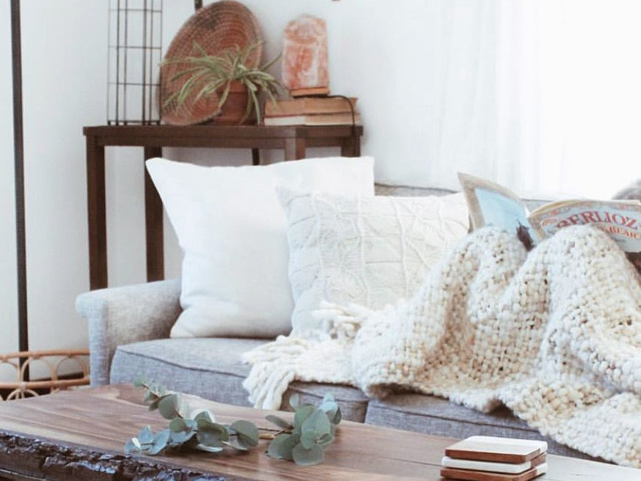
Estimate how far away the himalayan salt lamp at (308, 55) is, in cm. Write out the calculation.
Endpoints: (302, 14), (305, 96)
Physical size: about 23.3 cm
Size in pixels = sqrt((305 - 302)^2 + (96 - 14)^2) = 82 px
Focal length: about 1190 px
Distance from the camera = focal length * physical size / size in pixels = 1190 * 23.3 / 82 = 338.1 cm
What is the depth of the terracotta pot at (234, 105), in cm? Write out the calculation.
Endpoints: (236, 80), (236, 125)
Physical size: about 13.2 cm
Size in pixels = 125 - 80 = 45 px
Distance from the camera = focal length * physical size / size in pixels = 1190 * 13.2 / 45 = 349.1 cm
